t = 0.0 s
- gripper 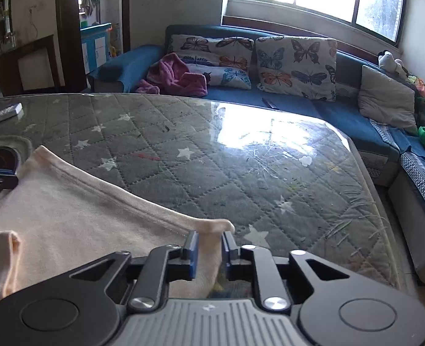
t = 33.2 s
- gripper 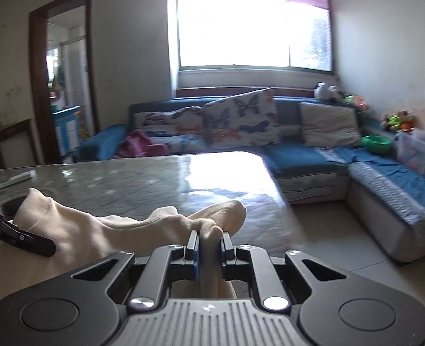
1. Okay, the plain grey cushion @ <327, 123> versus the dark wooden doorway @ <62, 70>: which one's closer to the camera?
the plain grey cushion
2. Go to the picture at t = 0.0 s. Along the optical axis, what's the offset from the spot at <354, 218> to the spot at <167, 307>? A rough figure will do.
About -0.17 m.
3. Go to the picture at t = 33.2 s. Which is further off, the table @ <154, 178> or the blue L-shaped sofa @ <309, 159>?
The blue L-shaped sofa, I'd say.
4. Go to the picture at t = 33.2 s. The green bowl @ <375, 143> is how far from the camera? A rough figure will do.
Approximately 1.45 m.
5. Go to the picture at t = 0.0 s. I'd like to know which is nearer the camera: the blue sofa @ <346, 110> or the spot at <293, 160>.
the spot at <293, 160>
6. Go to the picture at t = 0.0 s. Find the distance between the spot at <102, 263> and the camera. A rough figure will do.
0.08 m.
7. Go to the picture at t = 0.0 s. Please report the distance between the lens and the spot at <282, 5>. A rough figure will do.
About 1.74 m.
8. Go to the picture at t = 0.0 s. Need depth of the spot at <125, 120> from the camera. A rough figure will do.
Its depth is about 0.34 m.
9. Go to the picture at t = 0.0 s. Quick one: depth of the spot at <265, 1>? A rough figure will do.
1.79 m from the camera.
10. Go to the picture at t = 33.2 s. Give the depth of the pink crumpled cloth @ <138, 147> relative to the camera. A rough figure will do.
That's 1.52 m.
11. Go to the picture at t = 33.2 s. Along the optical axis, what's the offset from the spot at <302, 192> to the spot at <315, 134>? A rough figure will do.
The spot at <315, 134> sits 0.36 m further back.
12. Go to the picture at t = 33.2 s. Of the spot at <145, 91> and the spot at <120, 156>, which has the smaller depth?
The spot at <120, 156> is closest.
